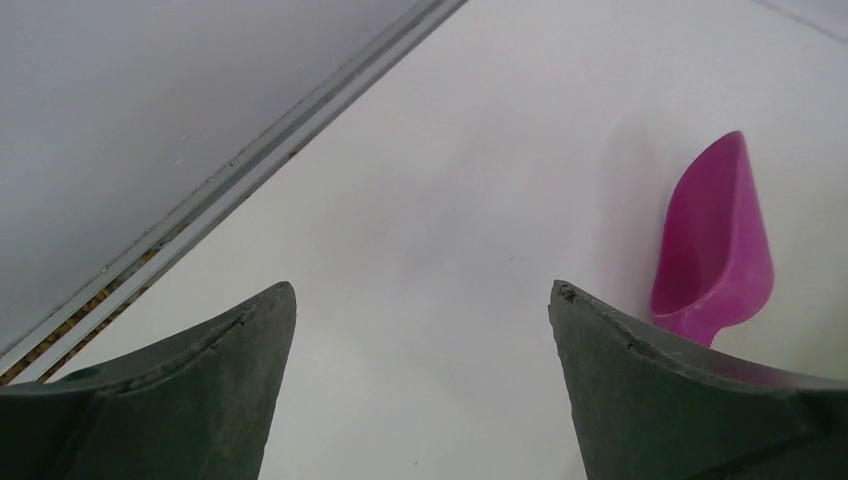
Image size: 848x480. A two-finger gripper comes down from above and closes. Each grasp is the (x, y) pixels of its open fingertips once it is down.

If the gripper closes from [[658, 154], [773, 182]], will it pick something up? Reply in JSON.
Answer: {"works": false, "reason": "off_balance"}

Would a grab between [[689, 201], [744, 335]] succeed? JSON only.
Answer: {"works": false, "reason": "finger_hits_object"}

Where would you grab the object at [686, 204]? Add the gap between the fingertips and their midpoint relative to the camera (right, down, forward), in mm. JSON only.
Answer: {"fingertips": [[649, 214], [781, 272]], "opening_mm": 78, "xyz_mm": [166, 0, 246]}

